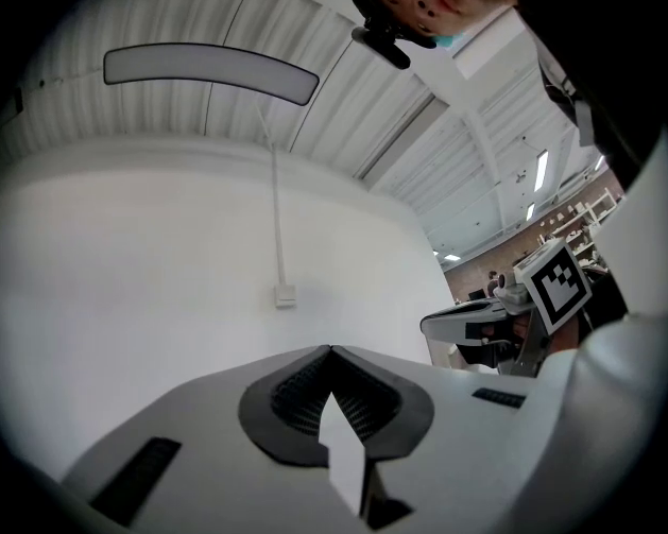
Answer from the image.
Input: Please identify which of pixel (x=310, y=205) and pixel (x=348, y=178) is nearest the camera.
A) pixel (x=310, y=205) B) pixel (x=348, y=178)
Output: A
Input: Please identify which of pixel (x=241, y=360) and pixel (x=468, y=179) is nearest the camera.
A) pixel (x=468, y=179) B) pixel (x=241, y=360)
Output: B
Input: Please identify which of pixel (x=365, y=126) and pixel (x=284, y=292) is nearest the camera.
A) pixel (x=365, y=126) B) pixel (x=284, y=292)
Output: B
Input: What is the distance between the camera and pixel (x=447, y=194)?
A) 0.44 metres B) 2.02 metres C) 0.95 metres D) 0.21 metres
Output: B
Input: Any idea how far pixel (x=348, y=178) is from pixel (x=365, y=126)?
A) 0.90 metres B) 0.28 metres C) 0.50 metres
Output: C
